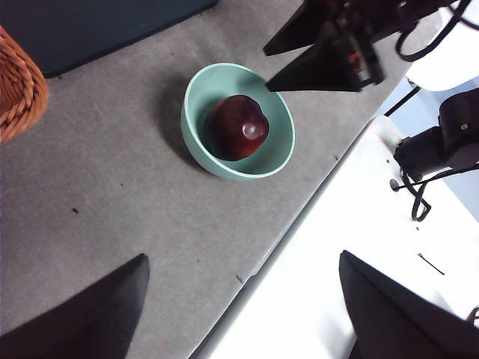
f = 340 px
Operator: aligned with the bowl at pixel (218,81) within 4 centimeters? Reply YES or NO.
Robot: NO
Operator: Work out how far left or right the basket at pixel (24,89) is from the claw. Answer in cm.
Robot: left: 14.9 centimeters
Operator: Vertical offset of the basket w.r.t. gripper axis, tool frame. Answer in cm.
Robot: up: 4.8 centimeters
